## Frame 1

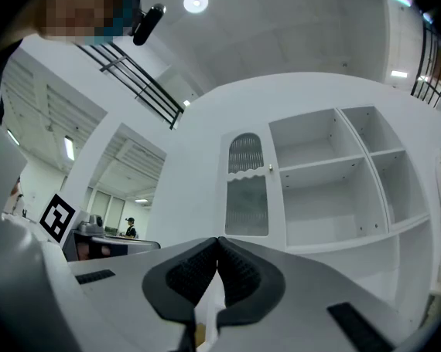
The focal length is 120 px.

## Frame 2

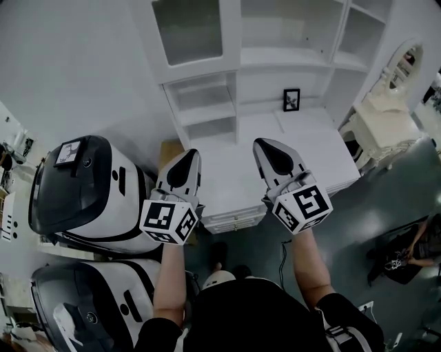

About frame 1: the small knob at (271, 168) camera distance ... 47.9 cm.
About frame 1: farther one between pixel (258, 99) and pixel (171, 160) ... Pixel (171, 160).
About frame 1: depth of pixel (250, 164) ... 55.0 cm.
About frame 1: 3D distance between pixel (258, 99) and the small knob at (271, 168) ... 115.6 cm.
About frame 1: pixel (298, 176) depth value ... 49.2 cm.
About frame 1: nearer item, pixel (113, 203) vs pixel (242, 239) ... Pixel (242, 239).
